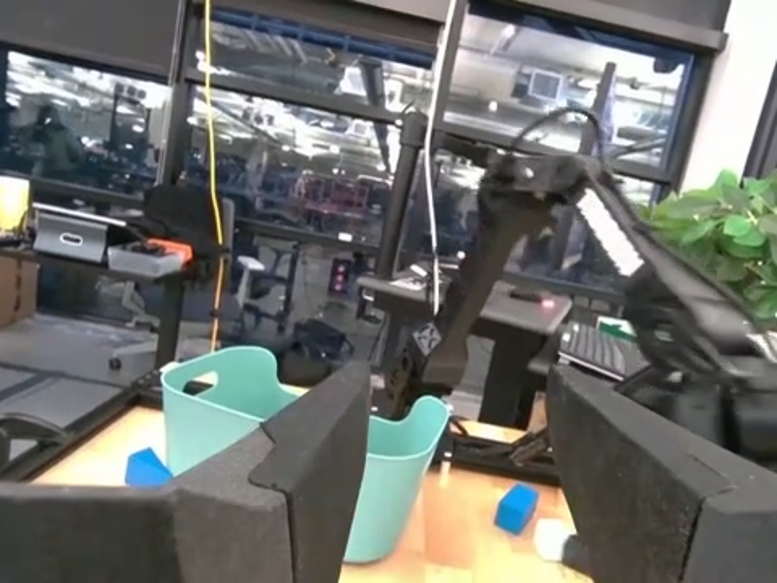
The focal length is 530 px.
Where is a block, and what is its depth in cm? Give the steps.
Pixel: (515, 509)
Edge pixels: (505, 530), (527, 486)
Apparent size = √((527 - 505)² + (530 - 486)²) = 49 px
Physical size ≈ 5.8 cm
Depth = focal length · physical size / apparent size = 530 · 5.8 / 49 = 62.7 cm
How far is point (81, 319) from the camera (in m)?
3.376
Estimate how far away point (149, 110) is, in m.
3.266
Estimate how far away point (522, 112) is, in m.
3.350
